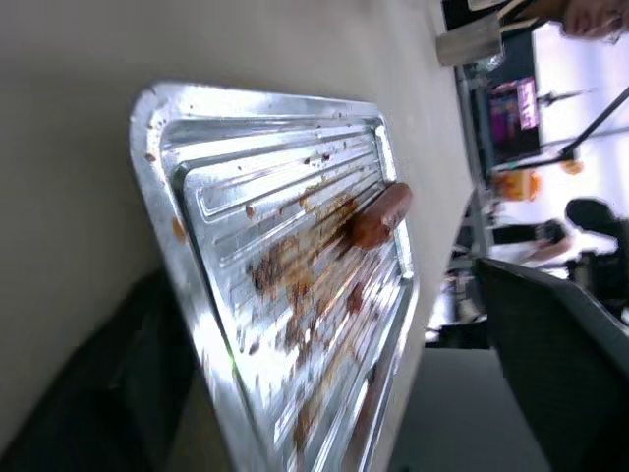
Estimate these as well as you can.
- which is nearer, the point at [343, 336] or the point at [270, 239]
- The point at [270, 239].
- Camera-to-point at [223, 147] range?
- 10.5cm.
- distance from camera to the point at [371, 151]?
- 22.9cm.
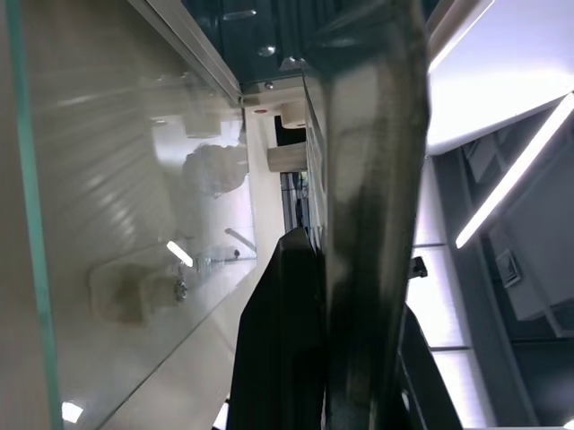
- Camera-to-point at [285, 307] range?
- 6.3cm.
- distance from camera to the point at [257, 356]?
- 5.9cm.
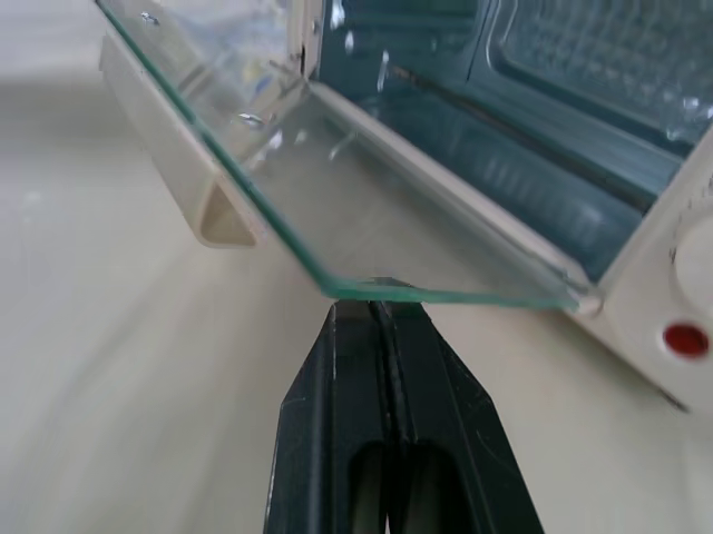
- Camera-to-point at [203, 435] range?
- 15.1cm.
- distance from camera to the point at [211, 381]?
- 16.8cm.
